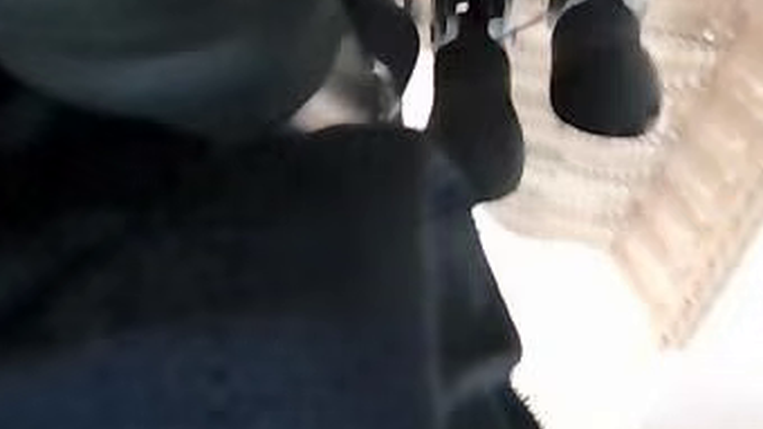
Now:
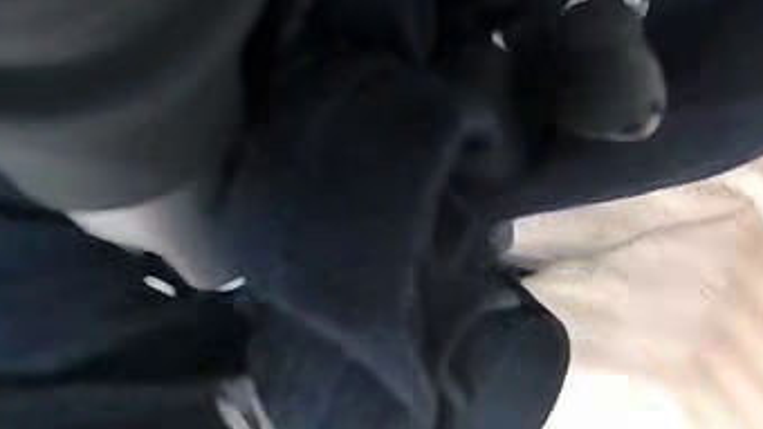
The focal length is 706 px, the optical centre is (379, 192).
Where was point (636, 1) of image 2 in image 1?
on the gripper
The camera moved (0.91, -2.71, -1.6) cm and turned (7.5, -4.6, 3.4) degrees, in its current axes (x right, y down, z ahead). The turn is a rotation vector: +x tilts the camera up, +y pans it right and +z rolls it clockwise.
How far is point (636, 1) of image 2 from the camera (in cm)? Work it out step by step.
Match in image 1: it moves with the camera, so can't triangulate
Depth: about 10.9 cm
